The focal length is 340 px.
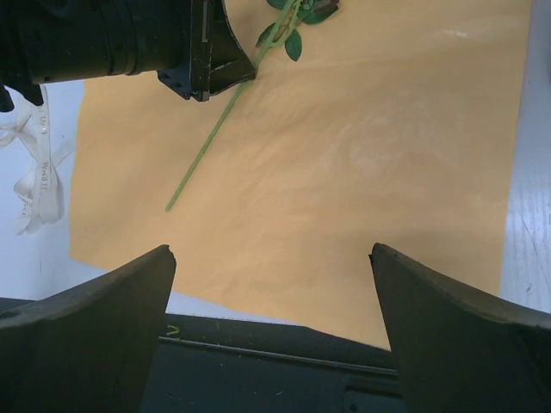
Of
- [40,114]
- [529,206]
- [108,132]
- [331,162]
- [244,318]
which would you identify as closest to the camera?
[529,206]

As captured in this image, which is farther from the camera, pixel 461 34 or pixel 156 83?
pixel 156 83

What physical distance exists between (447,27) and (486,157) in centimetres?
10.6

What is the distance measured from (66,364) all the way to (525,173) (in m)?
0.282

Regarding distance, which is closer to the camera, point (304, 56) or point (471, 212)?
point (471, 212)

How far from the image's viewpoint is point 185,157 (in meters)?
0.399

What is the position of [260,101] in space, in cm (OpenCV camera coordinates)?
(-1.7, -11.3, 34.4)

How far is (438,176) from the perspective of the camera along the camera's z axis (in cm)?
26.1

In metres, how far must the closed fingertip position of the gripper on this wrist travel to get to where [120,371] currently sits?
0.075

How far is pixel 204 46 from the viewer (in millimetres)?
255

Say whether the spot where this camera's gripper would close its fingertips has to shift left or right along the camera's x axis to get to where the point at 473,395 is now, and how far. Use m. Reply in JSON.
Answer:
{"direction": "right", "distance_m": 0.045}

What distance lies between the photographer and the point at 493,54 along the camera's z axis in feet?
0.799

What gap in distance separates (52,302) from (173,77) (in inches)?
9.18

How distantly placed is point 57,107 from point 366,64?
513 millimetres

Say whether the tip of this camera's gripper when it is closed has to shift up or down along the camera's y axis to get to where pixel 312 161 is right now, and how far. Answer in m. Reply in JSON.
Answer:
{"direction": "up", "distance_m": 0.064}

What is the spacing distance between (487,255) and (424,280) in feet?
0.608

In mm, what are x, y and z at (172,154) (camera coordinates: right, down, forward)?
(-127, -69, 410)

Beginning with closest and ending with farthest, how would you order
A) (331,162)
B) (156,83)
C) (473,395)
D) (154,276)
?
(473,395) < (154,276) < (331,162) < (156,83)

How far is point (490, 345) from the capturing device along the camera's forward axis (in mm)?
68

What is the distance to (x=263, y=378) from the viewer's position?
344mm

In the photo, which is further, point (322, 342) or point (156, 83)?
point (156, 83)

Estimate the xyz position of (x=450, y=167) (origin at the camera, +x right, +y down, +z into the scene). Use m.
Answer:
(0.134, -0.034, 0.257)

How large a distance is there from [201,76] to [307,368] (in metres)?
0.279

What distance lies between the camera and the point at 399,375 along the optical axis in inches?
4.65

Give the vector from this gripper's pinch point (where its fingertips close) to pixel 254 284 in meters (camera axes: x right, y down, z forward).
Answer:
(-0.021, 0.058, 0.197)

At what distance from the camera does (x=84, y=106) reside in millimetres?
508

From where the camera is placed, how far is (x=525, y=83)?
0.771 ft
